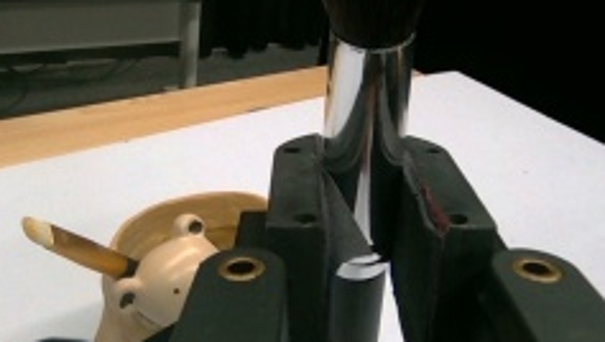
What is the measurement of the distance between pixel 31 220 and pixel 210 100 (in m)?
0.40

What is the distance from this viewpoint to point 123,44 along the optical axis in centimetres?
178.2

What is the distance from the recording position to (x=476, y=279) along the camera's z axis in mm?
78

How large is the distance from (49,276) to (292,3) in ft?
7.26

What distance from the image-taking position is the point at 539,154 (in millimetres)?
487

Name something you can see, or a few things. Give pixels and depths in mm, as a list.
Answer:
- makeup brush [371,105]: 86 mm

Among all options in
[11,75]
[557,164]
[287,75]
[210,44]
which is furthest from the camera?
[210,44]

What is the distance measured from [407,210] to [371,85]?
0.02m

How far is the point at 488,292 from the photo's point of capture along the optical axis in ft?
0.24

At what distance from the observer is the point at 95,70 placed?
209.6 centimetres

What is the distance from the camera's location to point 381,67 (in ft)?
0.27

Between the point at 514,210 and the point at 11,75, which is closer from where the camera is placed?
the point at 514,210

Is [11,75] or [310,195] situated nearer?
[310,195]

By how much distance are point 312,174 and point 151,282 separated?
8.5 centimetres

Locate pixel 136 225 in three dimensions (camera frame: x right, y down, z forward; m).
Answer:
(-0.062, 0.021, 0.209)

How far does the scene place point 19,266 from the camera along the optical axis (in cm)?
28.4

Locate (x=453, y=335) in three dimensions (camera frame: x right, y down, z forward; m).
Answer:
(0.022, 0.024, 0.081)

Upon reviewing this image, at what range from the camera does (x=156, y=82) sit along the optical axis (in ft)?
6.94
